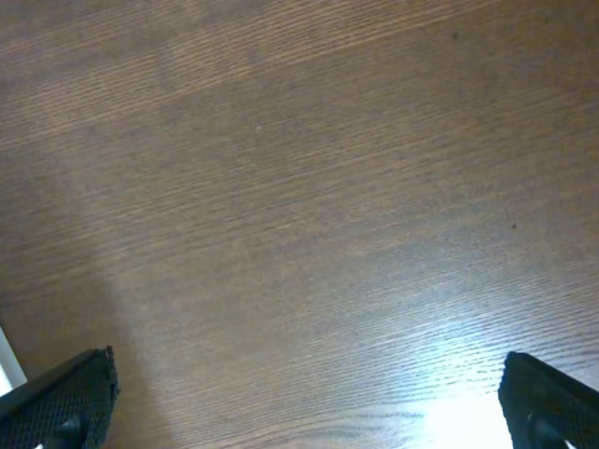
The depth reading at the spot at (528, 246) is 11.2in.
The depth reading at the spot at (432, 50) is 10.7in.
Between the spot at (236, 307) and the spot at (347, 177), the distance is 4.8in.
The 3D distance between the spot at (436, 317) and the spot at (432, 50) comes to 7.3in.
